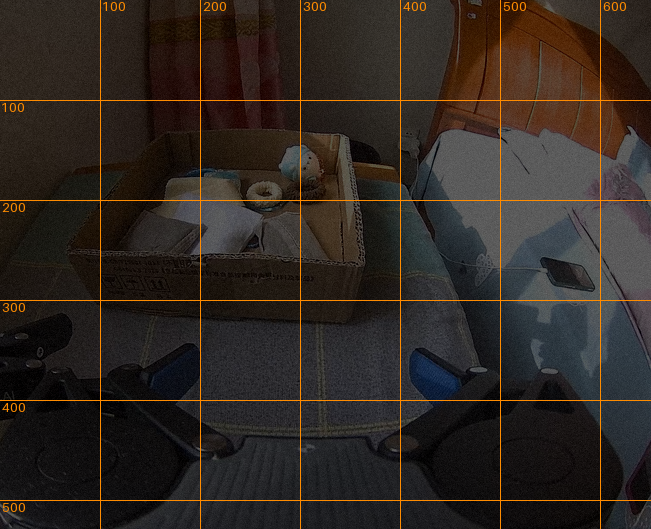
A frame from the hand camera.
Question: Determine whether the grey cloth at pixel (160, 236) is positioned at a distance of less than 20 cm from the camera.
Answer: No.

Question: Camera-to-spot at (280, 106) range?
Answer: Its depth is about 93.8 cm.

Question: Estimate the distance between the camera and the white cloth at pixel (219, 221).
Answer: Estimated at 30.9 cm.

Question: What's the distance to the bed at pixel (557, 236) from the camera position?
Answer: It's about 65.7 cm away.

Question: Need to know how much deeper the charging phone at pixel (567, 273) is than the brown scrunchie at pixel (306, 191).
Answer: The charging phone at pixel (567, 273) is 18.2 cm farther back.

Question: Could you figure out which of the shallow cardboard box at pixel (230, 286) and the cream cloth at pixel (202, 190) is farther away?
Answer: Farther: the cream cloth

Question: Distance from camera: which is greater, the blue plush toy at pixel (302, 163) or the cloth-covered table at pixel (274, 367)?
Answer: the blue plush toy

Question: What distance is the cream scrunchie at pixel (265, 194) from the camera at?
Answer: The cream scrunchie at pixel (265, 194) sits about 39.1 cm away.

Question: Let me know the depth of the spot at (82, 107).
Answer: About 42.0 cm from the camera.

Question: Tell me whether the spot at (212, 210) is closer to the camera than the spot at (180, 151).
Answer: Yes.

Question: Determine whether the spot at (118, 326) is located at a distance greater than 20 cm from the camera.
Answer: Yes.

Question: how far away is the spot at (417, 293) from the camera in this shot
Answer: The spot at (417, 293) sits about 32.2 cm away.

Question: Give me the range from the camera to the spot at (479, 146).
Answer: That's 93.6 cm.

